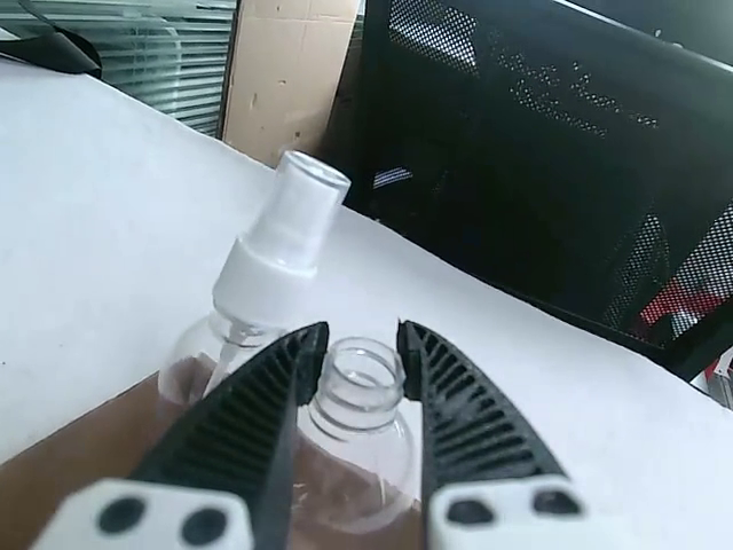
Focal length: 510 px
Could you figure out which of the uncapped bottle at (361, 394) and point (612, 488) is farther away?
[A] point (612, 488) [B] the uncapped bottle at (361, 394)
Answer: [A] point (612, 488)
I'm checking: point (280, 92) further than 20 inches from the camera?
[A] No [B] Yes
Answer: [B] Yes
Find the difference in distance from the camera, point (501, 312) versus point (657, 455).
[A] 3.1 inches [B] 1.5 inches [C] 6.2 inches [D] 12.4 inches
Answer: [A] 3.1 inches
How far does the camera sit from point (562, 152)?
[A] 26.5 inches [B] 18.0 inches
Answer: [B] 18.0 inches
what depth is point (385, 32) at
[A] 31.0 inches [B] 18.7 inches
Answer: [B] 18.7 inches
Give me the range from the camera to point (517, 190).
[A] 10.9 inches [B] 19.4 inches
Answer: [B] 19.4 inches
